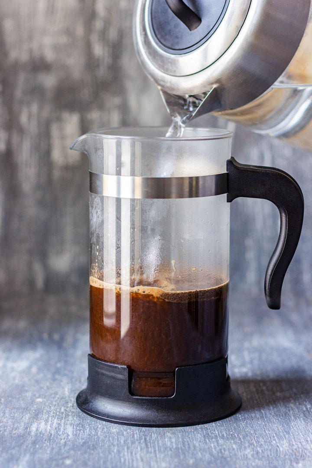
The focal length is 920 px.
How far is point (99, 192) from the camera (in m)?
0.64
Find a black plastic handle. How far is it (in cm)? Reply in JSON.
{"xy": [288, 214], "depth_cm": 63.9}
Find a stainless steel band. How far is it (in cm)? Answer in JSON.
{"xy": [158, 186], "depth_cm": 61.5}
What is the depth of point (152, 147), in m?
0.62
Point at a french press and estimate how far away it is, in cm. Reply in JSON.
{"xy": [169, 270], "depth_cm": 62.8}
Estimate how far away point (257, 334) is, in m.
0.83
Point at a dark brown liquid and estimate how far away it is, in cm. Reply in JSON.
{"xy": [158, 331], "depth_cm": 62.8}
